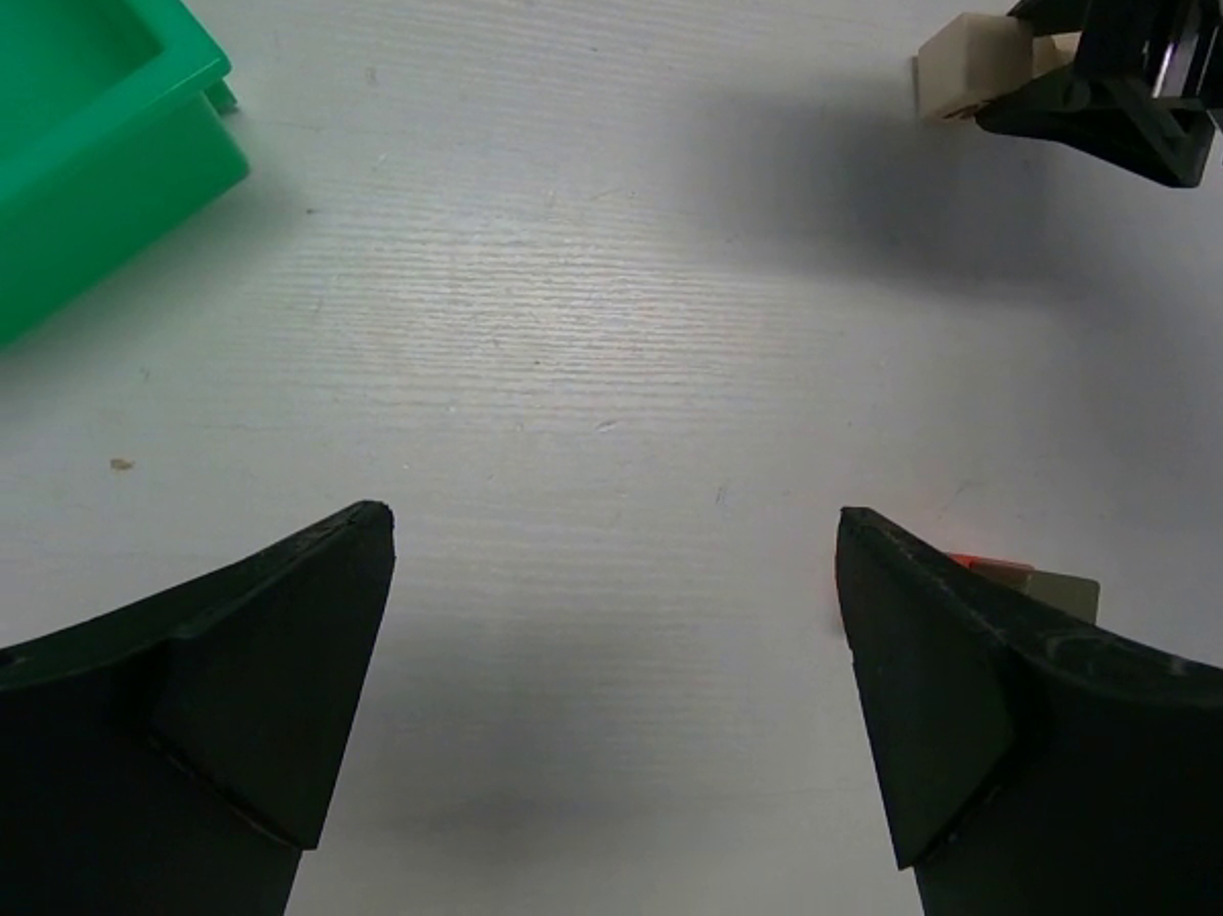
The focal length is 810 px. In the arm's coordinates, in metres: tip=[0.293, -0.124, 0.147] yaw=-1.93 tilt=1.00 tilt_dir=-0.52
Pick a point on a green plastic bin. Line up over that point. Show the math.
Green plastic bin: pixel (80, 117)
Going straight down, the gripper lands at: (531, 516)
Error right in the picture ≈ -0.115 m
Error up in the picture ≈ 0.093 m
Picture right, in the arm's axes = (cos(yaw), sin(yaw)) = (cos(-1.93), sin(-1.93)) = (-0.352, -0.936)
Picture up, in the arm's axes = (-sin(yaw), cos(yaw)) = (0.936, -0.352)
Move = error right × picture right + error up × picture up = -0.115 × (-0.352, -0.936) + 0.093 × (0.936, -0.352) = (0.128, 0.075) m
New position = tip + move = (0.293, -0.124) + (0.128, 0.075) = (0.421, -0.049) m
Length of the move = √(0.128² + 0.075²) = 0.148 m
Lined up before the move (within 0.02 m)? 0.148 ≥ 0.02, so no
